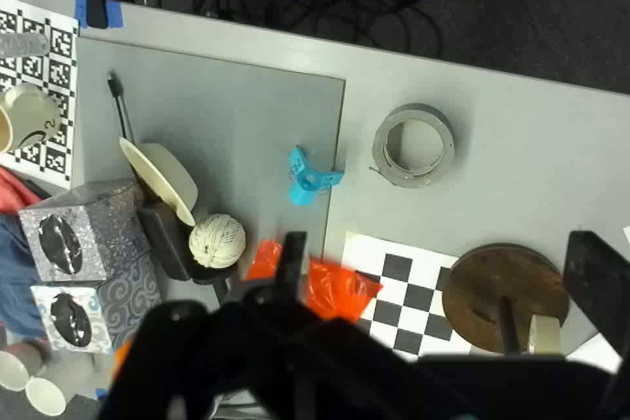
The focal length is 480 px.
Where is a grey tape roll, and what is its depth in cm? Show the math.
Pixel: (410, 178)
Opposite edges: (389, 180), (440, 113)
Span in pixels = sqrt((440 - 389)^2 + (180 - 113)^2) = 84 px
True span: about 10.7 cm
Distance from the camera = focal length * true span / span in pixels = 480 * 10.7 / 84 = 61.1 cm
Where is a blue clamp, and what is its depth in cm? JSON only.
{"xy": [312, 181], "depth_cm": 63.6}
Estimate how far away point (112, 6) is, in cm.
70.4
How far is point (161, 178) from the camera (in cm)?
63.5
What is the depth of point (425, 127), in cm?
64.1
